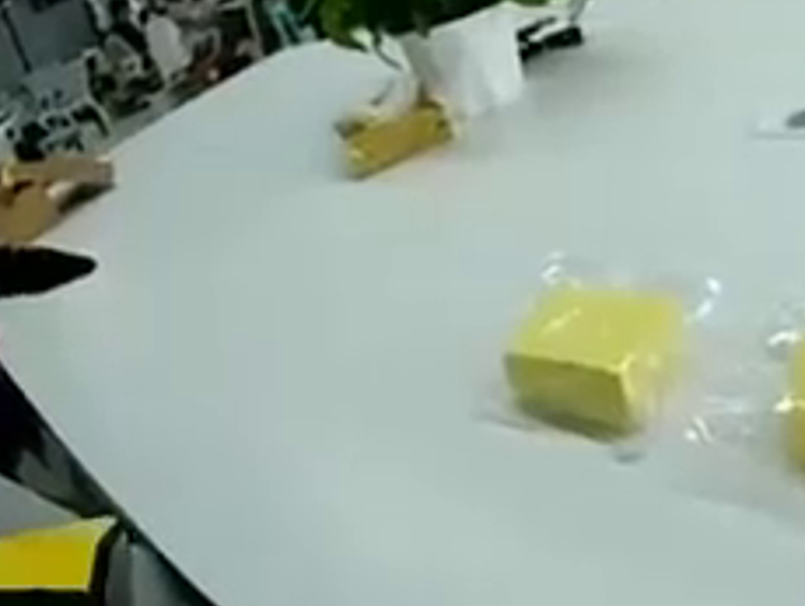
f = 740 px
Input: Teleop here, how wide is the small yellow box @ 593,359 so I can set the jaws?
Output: 95 millimetres
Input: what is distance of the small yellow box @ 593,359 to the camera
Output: 393 millimetres
